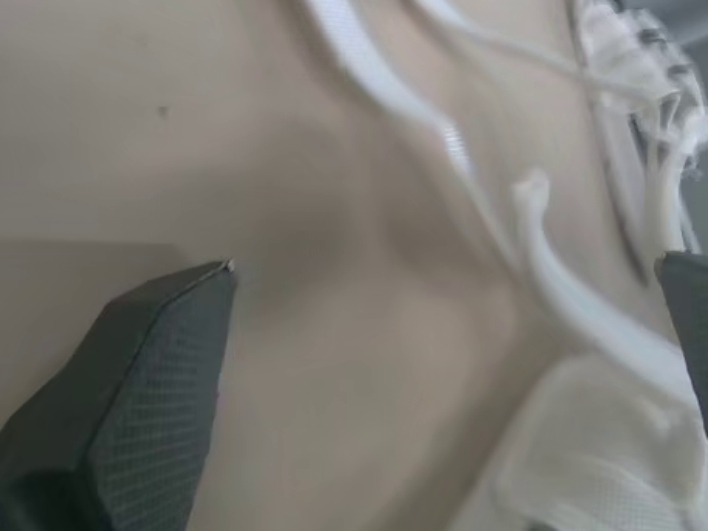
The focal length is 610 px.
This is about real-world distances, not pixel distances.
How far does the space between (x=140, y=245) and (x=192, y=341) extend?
2.5cm

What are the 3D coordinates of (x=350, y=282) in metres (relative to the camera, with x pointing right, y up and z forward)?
(0.000, -0.003, 0.128)

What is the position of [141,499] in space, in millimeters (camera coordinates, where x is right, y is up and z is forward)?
(-23, -25, 68)

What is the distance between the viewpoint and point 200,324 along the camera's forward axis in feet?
0.280

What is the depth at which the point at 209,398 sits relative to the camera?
88 millimetres

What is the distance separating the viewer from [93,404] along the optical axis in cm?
6.3

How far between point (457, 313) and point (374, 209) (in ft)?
0.117

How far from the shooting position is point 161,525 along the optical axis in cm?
7.2

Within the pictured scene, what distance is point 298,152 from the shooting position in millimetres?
127

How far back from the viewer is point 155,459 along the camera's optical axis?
2.80 inches

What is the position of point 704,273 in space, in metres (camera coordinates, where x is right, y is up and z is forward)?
(0.052, -0.001, 0.087)

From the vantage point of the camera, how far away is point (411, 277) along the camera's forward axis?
5.73 inches

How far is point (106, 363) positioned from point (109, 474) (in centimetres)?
1.2

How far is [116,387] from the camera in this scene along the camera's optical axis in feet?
0.213

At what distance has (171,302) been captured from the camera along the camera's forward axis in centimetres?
7.7
